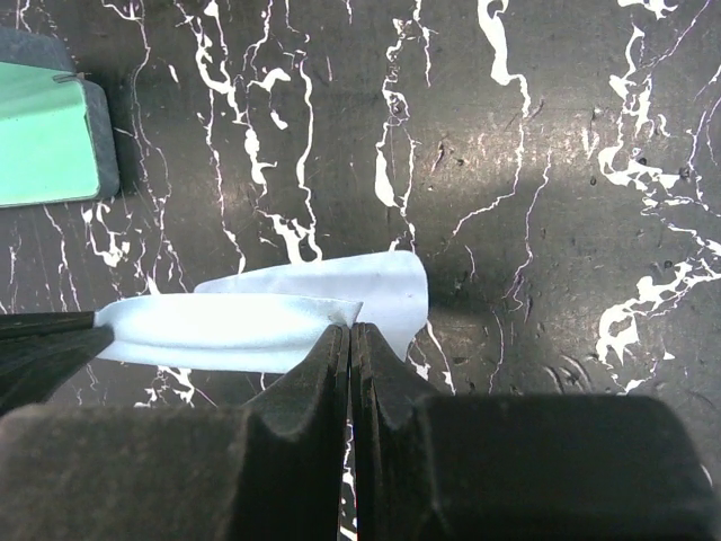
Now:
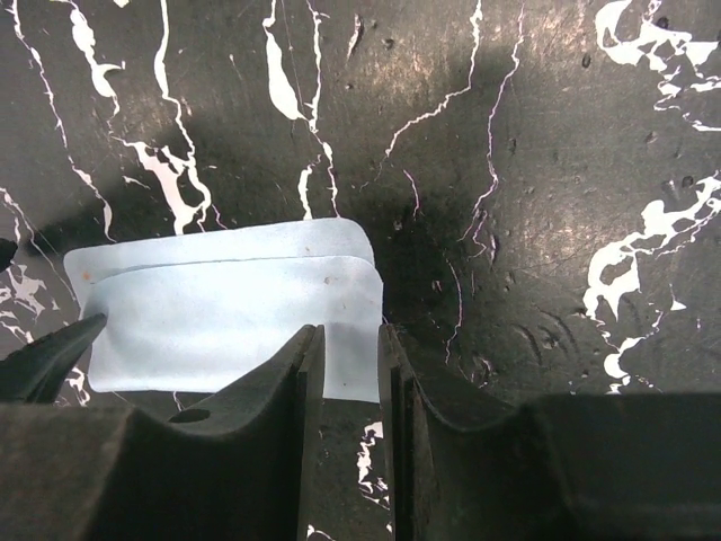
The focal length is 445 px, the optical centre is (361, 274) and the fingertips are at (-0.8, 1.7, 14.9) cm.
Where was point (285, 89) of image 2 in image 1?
[386, 187]
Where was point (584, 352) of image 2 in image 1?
[598, 389]
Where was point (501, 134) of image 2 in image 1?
[535, 225]
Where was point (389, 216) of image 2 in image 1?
[452, 278]
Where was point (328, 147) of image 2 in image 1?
[412, 226]
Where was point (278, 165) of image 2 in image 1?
[375, 236]
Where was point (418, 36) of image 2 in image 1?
[480, 159]
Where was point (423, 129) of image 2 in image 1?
[480, 218]
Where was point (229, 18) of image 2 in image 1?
[353, 140]
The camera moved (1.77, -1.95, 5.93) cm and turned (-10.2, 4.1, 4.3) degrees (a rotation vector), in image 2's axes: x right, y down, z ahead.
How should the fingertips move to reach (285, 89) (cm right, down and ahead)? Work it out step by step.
In image 1: (386, 187)
Lens distortion: small
Without the rotation = (386, 187) rotated by (10.2, -4.1, -4.3) degrees = (345, 100)
Disparity in x = 345 - 285 = 60 px
Pixels from centre = 345 - 361 = -16 px
Depth = (focal length * move right - pixels from centre * move ahead) / disparity = (445 * 1.77 - (-16) * 5.93) / 60 = (787.65 - (-94.88)) / 60 = 882.53 / 60 = 14.7 cm
Right of the camera = (x - centre x) * depth / focal length = (285 - 361) * 14.7 / 445 = -2.5 cm
Down from the camera = (y - centre y) * depth / focal length = (89 - 274) * 14.7 / 445 = -6.1 cm
From the fingertips = (right, down, depth) - fingertips = (-2.5, -6.1, 14.7) - (-0.8, 1.7, 14.9) = (-1.7, -7.8, -0.2) cm
Between the fingers? no
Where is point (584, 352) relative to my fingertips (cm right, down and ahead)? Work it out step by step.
In image 1: (598, 389)
Lens distortion: small
Without the rotation = (598, 389) rotated by (10.2, -4.1, -4.3) degrees = (558, 289)
Disparity in y = 289 - 352 = -63 px
Pixels from centre = 289 - 274 = 15 px
Depth = (focal length * move down - pixels from centre * move ahead) / disparity = (445 * (-1.95) - 15 * 5.93) / (-63) = (-867.75 - 88.95) / (-63) = -956.7 / (-63) = 15.2 cm
Right of the camera = (x - centre x) * depth / focal length = (584 - 361) * 15.2 / 445 = 7.6 cm
Down from the camera = (y - centre y) * depth / focal length = (352 - 274) * 15.2 / 445 = 2.7 cm
From the fingertips = (right, down, depth) - fingertips = (7.6, 2.7, 15.2) - (-0.8, 1.7, 14.9) = (8.4, 1.0, 0.3) cm
Between the fingers? no
